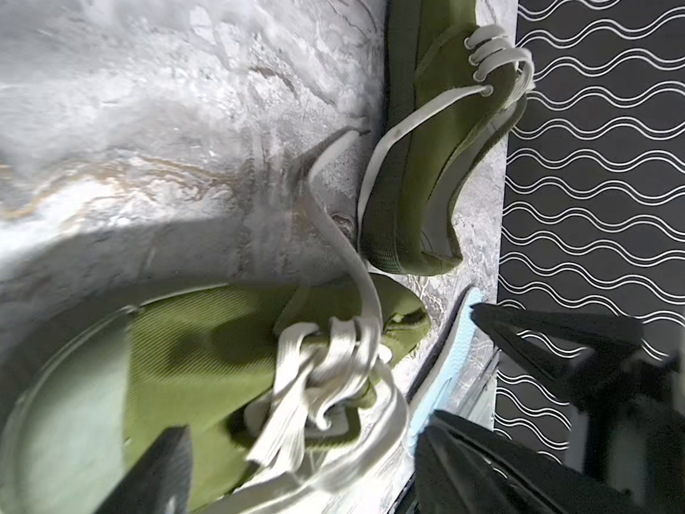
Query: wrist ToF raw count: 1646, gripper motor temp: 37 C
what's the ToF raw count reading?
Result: 1646
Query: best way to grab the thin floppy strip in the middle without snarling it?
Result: pinch a free end, pull gently
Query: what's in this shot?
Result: Two olive-green shoes with white laces lie on a grey marbled surface, next to a black area with white wavy lines and a light blue object near the gripper.
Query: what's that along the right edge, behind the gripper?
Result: black surface with white wavy lines
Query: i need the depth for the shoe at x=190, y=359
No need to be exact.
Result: Somewhere near 16 centimeters.
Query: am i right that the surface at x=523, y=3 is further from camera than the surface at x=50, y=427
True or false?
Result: True.
